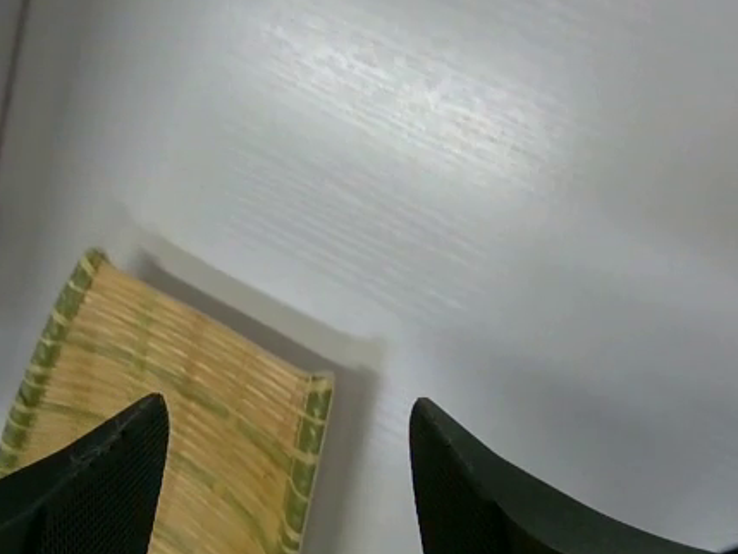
3D distance between point <513, 523> and point <381, 202> (cm): 19.7
greater camera distance (point <212, 257>, point <513, 523>): point <212, 257>
distance from camera to point <697, 362> (cm): 23.6
lens-to-point <381, 202> distance (cm): 26.6
point <451, 470> camera depth (cm): 10.1
